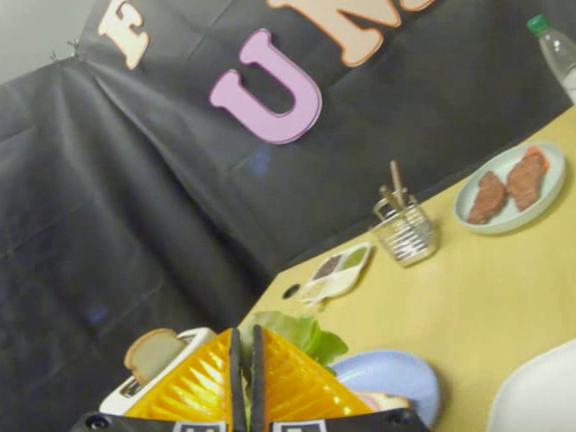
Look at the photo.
farther target (the pale blue plate at (394, 379), the small snack box at (338, 271)) = the small snack box
farther item, the spot at (298, 401) vs the spot at (72, 368) = the spot at (72, 368)
camera depth of the spot at (109, 305) = 87.3cm
